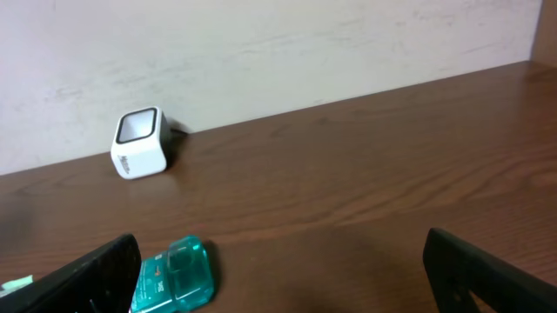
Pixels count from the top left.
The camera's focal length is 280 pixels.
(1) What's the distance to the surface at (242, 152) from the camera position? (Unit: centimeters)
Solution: 50.0 cm.
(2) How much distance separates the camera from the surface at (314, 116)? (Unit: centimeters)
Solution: 56.3 cm.
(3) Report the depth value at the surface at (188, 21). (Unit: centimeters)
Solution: 51.2 cm.
